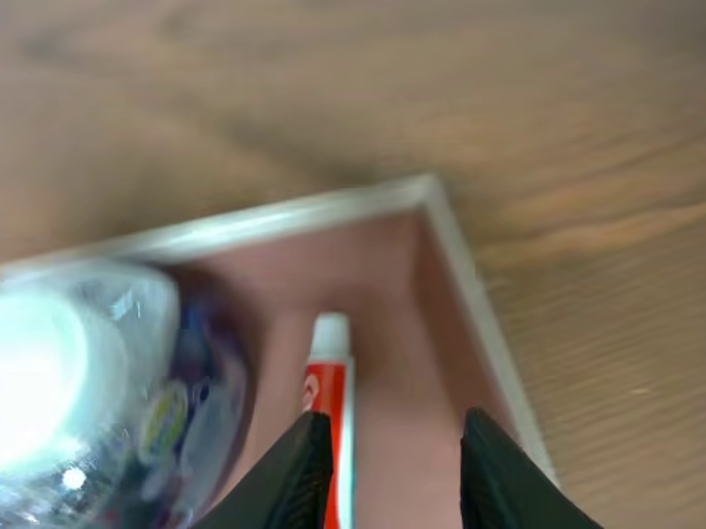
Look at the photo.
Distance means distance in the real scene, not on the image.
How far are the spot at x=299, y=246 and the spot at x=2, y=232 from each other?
About 0.195 m.
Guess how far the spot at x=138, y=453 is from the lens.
About 0.131 m.
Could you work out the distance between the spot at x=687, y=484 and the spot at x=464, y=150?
About 0.201 m.
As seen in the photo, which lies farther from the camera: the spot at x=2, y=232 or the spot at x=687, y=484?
The spot at x=2, y=232.
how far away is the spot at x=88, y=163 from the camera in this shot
About 0.291 m.
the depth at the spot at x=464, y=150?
About 0.281 m.
